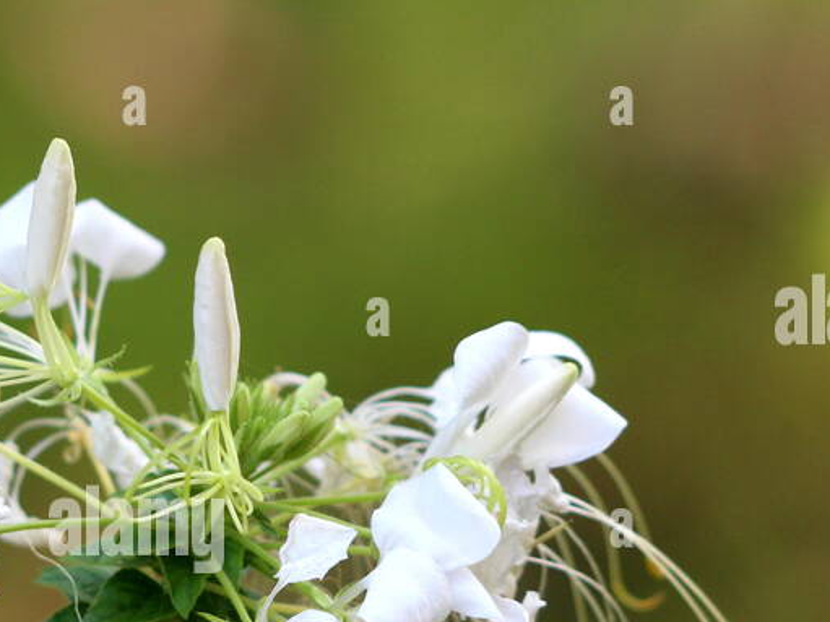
**What's the camera's distance to the white flower at (518, 400)?**
39.6 centimetres

